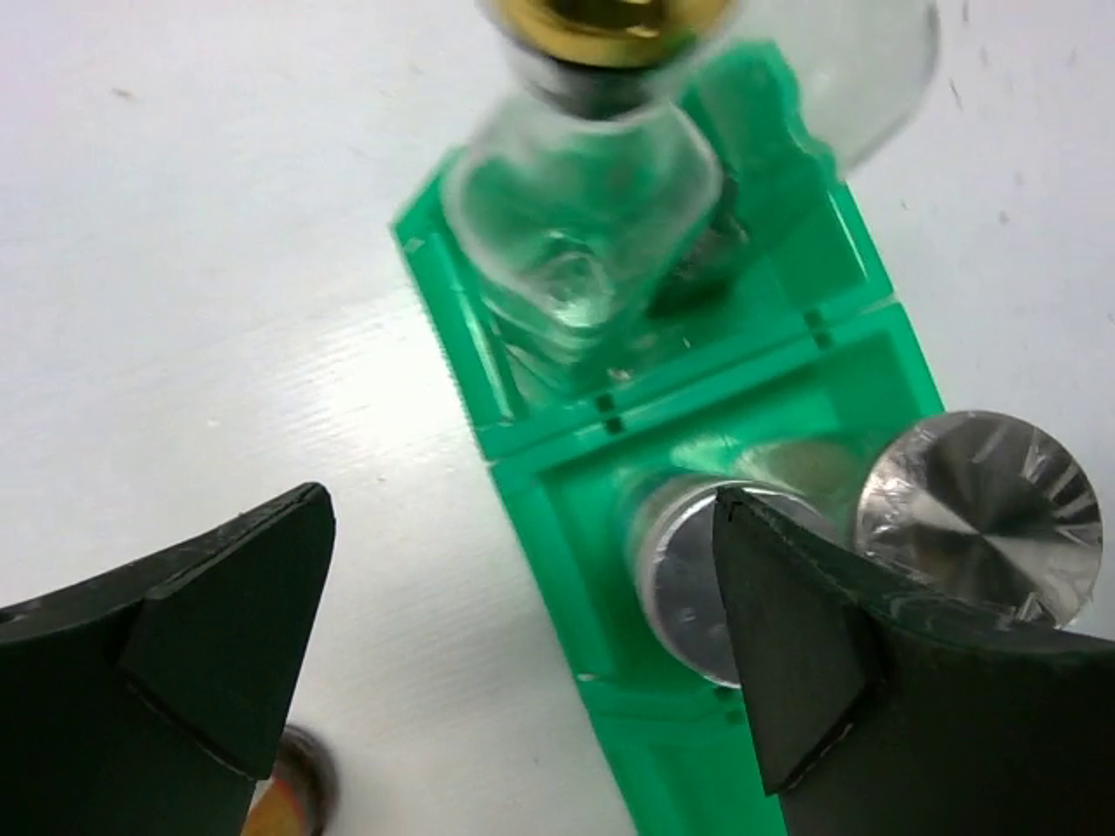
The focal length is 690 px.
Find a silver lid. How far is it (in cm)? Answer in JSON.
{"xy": [978, 505], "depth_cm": 18.5}
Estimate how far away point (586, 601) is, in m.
0.296
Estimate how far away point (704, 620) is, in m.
0.189
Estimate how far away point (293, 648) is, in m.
0.127
